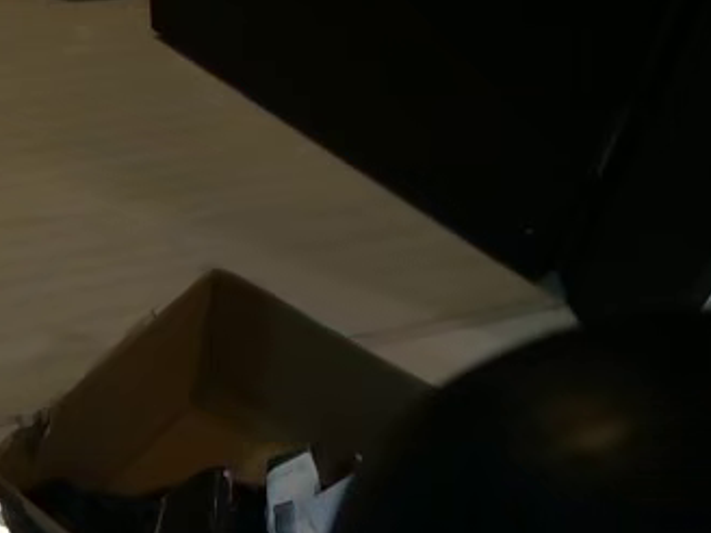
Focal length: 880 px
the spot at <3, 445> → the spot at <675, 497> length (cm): 56.2
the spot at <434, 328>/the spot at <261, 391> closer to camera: spot at <261, 391>
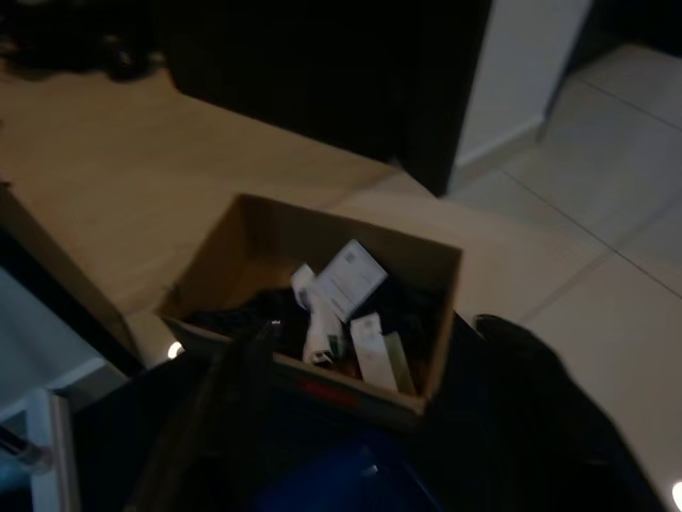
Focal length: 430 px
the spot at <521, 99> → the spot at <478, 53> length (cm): 23.6
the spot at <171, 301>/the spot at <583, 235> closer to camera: spot at <171, 301>
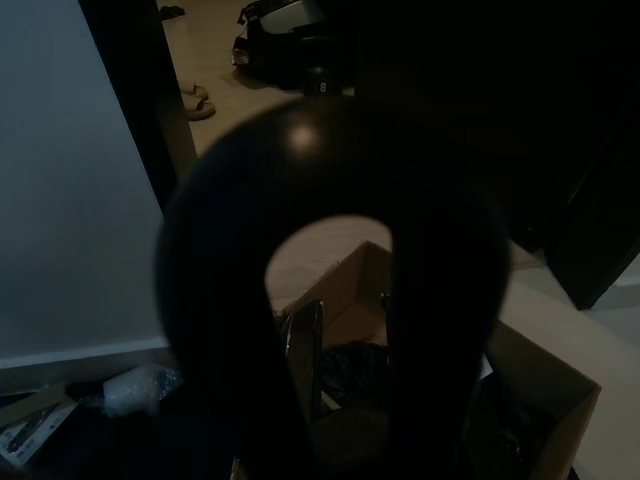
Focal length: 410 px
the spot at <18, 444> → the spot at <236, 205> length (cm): 78.8
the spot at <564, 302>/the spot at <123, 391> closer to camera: spot at <123, 391>
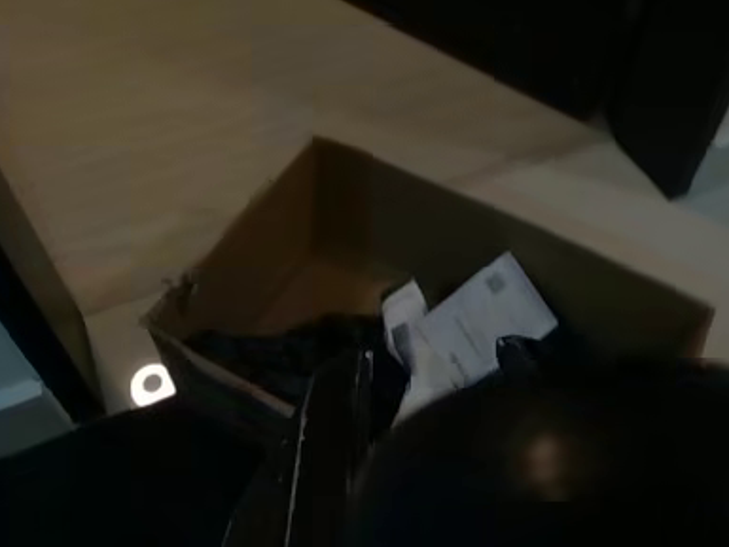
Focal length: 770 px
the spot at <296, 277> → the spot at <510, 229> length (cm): 24.1
